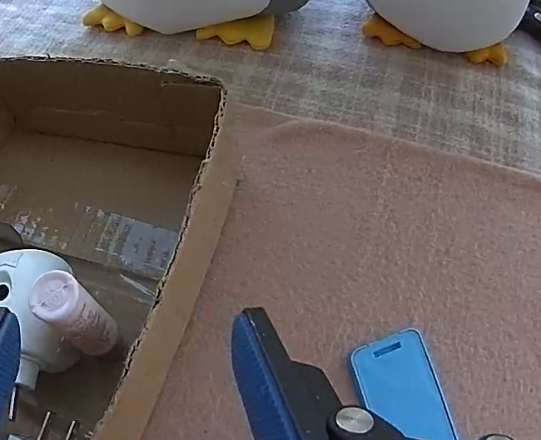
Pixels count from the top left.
**What's the camera's distance to the surface at (359,429) (millimetres)? No need to be exact. Leave out the unit.**
81

**The surface at (58,63) closer than 400 millimetres to the lens?**
yes

**Which is the far one, the surface at (216,191) or the surface at (190,159)?**
surface at (190,159)

**If you measured straight from the surface at (222,367) to the surface at (195,41) with a ruler, what would you get (millimetres)? No need to be exact. Leave out the unit.**
231

**Can you measure the surface at (58,63) to the surface at (190,159) (millimetres)? No need to be exact. Leave out the unit.**
91

**camera to the surface at (222,367) distance pls
Use millimetres. No need to be exact. Leave out the unit.**
233

